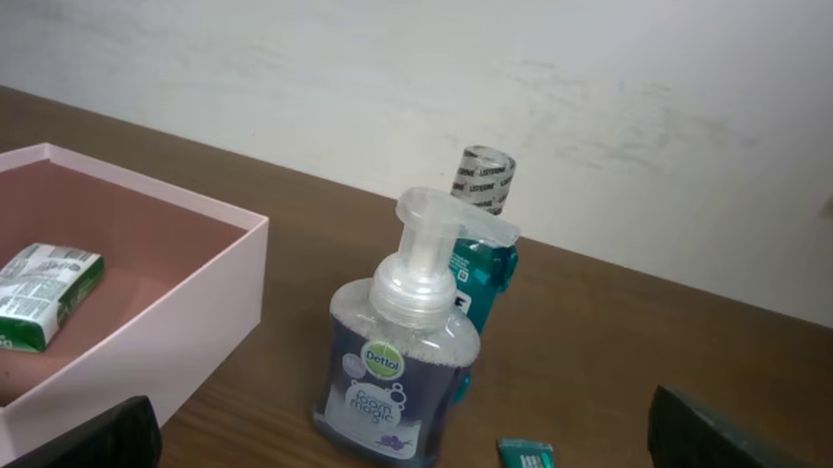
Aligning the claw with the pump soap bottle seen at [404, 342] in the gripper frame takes 9 mm right and 70 mm down.
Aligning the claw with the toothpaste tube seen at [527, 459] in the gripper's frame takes 88 mm right and 171 mm down.
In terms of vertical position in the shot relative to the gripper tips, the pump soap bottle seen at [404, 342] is further up.
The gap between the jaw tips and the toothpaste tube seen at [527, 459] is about 239 mm.
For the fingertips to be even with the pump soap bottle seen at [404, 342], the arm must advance 124 mm.
